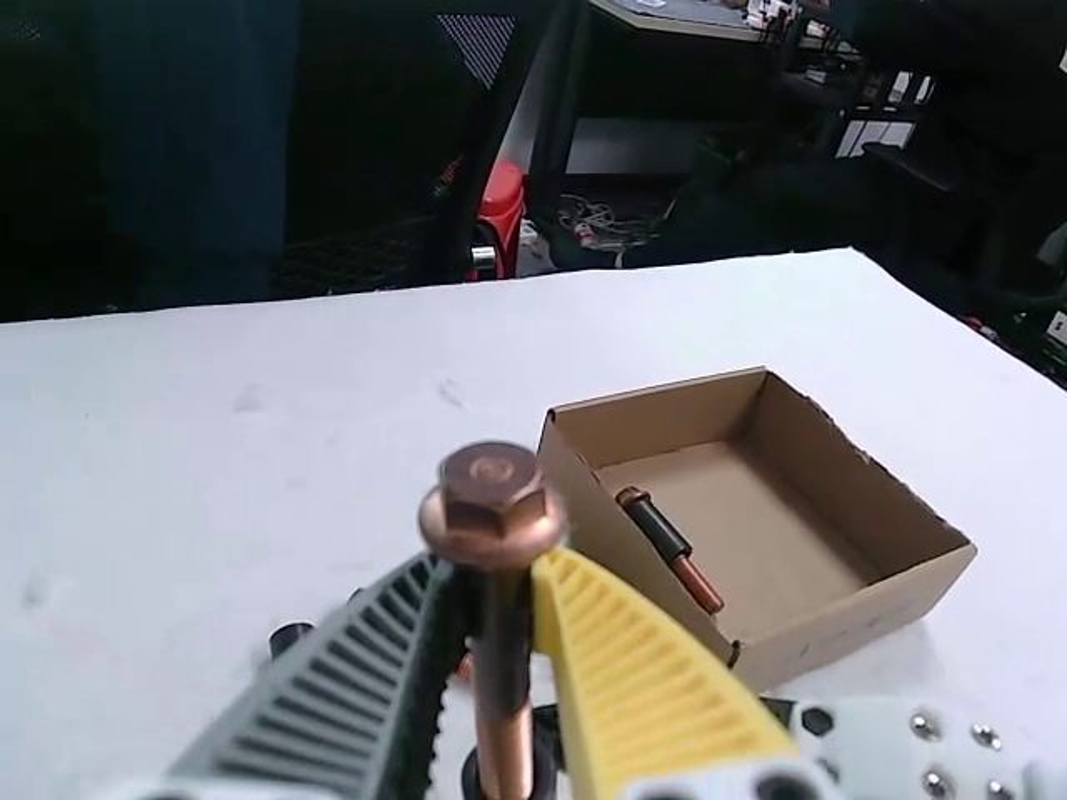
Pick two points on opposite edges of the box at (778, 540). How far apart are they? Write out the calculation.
Physical span ≈ 20.9 cm
Endpoints: (601, 400), (891, 630)
Span in the image = √((891 − 601)² + (630 − 400)²) = 370 px
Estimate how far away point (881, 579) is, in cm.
46.5
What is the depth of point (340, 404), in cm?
49.8
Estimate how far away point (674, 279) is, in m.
0.714
